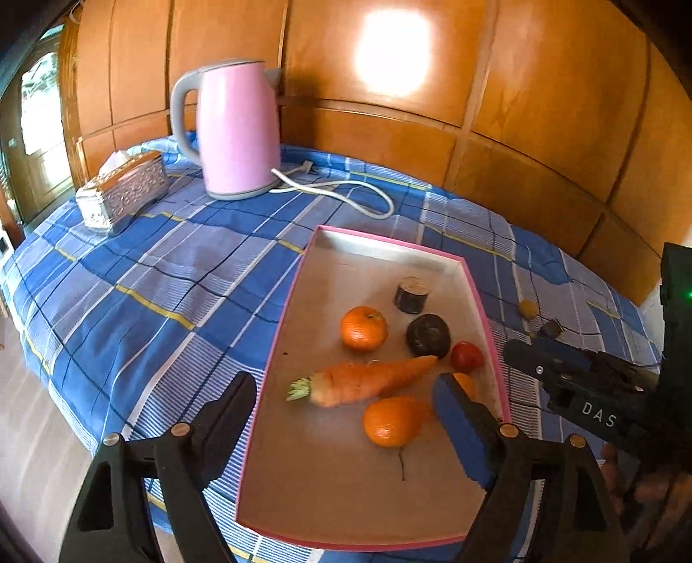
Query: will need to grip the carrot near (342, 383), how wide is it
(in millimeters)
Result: 26 millimeters
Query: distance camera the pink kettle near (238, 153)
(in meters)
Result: 0.346 meters
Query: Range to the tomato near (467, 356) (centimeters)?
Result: 21.5 centimeters
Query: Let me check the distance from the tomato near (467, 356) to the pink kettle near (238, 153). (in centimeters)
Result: 41.3 centimeters
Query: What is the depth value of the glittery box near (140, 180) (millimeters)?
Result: 335 millimeters
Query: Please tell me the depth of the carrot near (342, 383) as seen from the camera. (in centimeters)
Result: 17.3 centimeters
